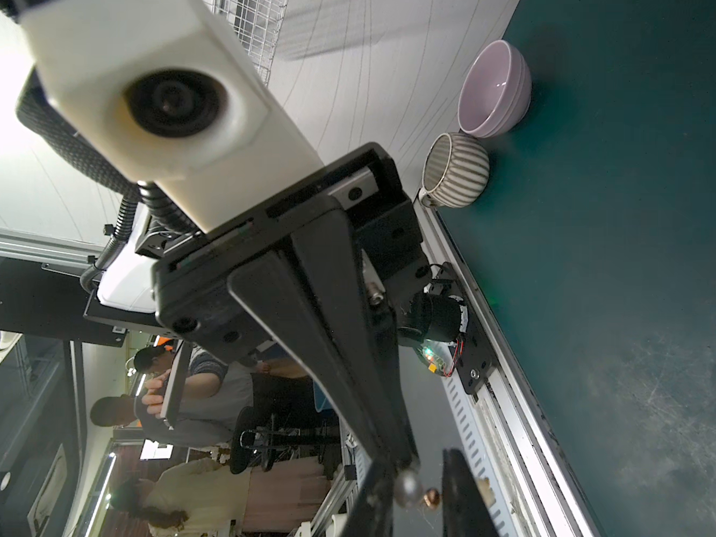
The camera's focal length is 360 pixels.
Seen from the camera, the striped cup at 457,169 lies at a depth of 48.5 centimetres.
Looking through the camera, the surface at 547,4 is about 46.5 centimetres away.
The surface at 586,4 has a depth from the camera of 39.9 centimetres.
Measured in 3D, the distance from the striped cup at 457,169 to the surface at 586,4 is 23.0 centimetres.
From the look of it, the surface at 604,10 is 37.2 centimetres from the camera.
In this image, the depth of the surface at 684,97 is roughly 27.5 centimetres.
